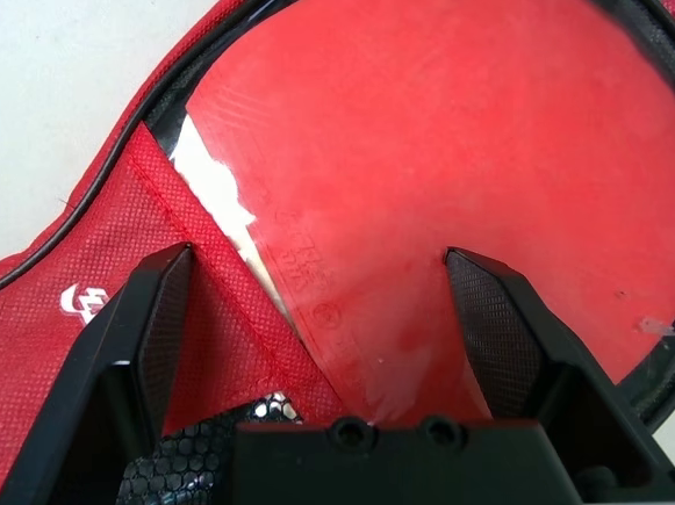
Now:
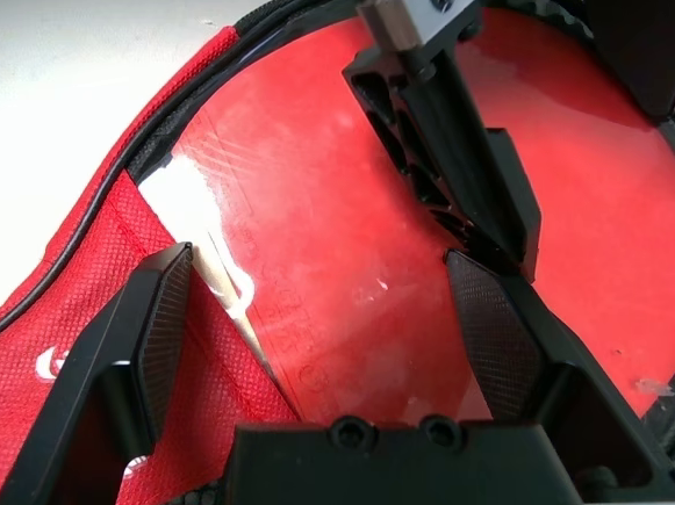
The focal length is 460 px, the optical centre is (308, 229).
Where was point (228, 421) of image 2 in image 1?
[242, 355]
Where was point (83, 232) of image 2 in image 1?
[103, 178]
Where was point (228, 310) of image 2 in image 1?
[240, 251]
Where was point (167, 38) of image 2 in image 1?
[181, 1]
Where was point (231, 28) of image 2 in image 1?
out of view
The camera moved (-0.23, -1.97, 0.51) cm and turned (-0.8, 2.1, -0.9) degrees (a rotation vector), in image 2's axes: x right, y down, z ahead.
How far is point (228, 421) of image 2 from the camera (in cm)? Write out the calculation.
Same point in image 1: (242, 355)
Lens distortion: small
With the camera's turn undone = (242, 355) rotated by (0.8, -2.1, 0.9) degrees = (223, 348)
Disparity in y = 348 - 421 = -73 px
Pixels from centre = 348 - 229 = 119 px
Depth = (focal length * move down - pixels from centre * move ahead) / disparity = (460 * (-1.97) - 119 * 0.51) / (-73) = (-906.2 - 60.69) / (-73) = -966.89 / (-73) = 13.2 cm
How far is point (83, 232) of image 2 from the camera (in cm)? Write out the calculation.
Same point in image 1: (103, 178)
Lens distortion: small
With the camera's turn undone = (103, 178) rotated by (0.8, -2.1, 0.9) degrees = (83, 167)
Disparity in y = 167 - 232 = -65 px
Pixels from centre = 167 - 229 = -62 px
Depth = (focal length * move down - pixels from centre * move ahead) / disparity = (460 * (-1.97) - (-62) * 0.51) / (-65) = (-906.2 - (-31.62)) / (-65) = -874.58 / (-65) = 13.5 cm
